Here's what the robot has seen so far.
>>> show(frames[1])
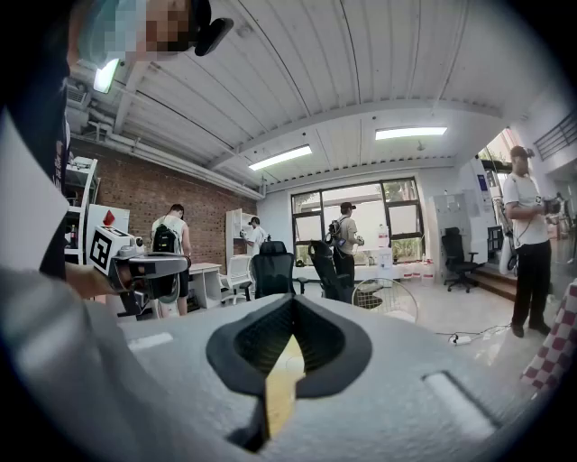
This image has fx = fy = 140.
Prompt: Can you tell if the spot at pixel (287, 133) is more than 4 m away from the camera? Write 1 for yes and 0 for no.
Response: 0

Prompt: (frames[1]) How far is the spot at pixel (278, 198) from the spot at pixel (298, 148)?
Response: about 2.51 m

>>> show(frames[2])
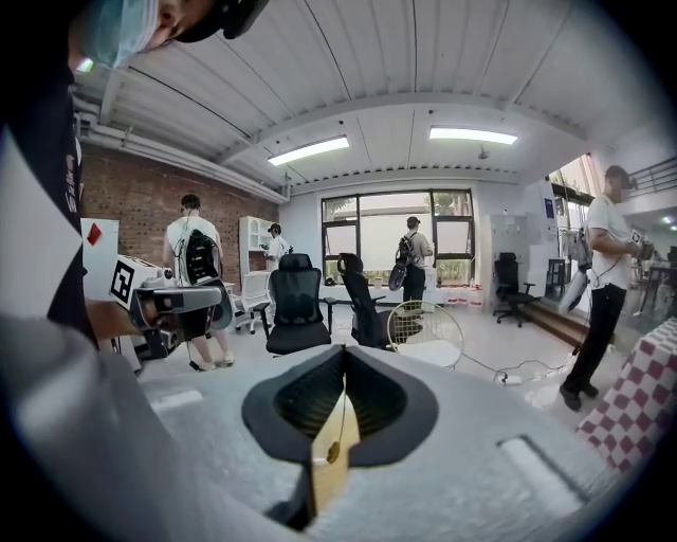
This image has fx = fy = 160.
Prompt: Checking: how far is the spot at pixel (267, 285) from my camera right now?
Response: about 2.71 m

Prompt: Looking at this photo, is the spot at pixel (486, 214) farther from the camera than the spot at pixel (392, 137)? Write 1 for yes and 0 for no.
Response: 1

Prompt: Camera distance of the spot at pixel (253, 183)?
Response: about 2.94 m

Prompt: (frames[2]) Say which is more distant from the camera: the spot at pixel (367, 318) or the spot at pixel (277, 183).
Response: the spot at pixel (277, 183)

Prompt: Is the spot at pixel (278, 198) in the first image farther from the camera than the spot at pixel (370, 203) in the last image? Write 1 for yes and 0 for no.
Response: 1

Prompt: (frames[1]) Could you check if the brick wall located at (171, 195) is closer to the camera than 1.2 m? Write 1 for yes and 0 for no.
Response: 0

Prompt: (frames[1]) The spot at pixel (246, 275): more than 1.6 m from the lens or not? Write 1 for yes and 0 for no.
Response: 1

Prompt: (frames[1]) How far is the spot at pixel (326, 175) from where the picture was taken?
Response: about 3.74 m

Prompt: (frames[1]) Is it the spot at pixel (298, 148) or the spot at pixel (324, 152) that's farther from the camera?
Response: the spot at pixel (324, 152)

